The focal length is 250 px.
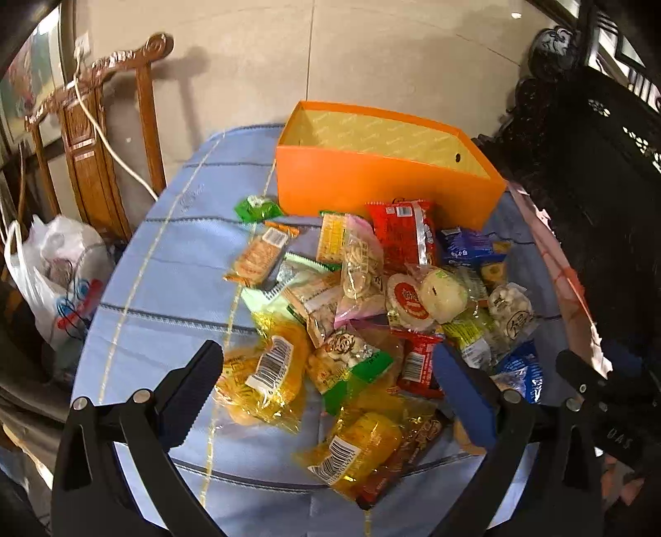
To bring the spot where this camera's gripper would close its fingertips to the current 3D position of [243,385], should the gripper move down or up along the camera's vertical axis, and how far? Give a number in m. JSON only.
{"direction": "down", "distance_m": 0.049}

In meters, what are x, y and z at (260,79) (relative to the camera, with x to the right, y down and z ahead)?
(-0.149, -0.432, 0.428)

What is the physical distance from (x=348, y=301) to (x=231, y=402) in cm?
14.2

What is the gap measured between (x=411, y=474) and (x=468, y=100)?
0.69 metres

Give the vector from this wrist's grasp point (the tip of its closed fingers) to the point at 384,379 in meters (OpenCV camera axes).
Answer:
(0.051, 0.059, 0.077)

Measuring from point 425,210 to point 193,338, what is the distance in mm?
327

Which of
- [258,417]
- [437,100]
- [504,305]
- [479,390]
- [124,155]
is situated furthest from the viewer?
[124,155]

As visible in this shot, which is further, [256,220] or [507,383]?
[256,220]

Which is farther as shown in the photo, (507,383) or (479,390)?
(507,383)

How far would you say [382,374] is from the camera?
206 mm

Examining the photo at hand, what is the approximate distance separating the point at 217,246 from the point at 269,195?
0.13m

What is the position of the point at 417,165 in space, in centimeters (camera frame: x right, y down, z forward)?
(11.4, -13.9, 29.1)

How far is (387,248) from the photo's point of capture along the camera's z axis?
0.31 metres

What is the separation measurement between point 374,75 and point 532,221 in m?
0.48

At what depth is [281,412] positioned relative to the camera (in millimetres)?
175

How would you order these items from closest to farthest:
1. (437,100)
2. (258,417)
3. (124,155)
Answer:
(258,417), (437,100), (124,155)

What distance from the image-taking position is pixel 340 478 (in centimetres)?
15.8

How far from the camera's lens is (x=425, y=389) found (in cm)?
22.5

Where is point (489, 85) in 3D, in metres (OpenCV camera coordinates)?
(0.375, -0.437, 0.374)

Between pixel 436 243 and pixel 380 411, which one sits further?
pixel 436 243

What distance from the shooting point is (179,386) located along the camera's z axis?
0.223 ft

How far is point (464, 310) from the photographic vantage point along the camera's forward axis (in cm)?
28.0

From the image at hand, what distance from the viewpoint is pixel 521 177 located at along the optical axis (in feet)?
1.50

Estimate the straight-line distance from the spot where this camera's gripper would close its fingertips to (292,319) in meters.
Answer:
0.12

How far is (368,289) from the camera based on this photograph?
24.4 cm

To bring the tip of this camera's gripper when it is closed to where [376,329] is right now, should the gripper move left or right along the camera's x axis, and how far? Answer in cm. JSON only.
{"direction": "right", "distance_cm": 4.9}

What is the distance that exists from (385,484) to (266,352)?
0.17 metres
